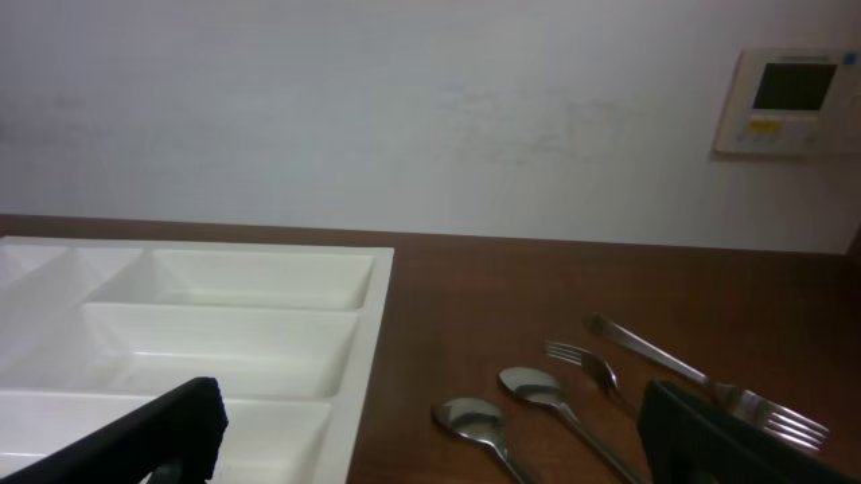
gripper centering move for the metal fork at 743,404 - Right by 10.0 inches, down by 7.6 inches
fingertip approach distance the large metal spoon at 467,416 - 6.8 inches
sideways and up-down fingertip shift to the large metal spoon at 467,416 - Right by 1.2 inches, down by 7.4 inches
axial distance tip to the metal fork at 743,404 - 7.6 inches
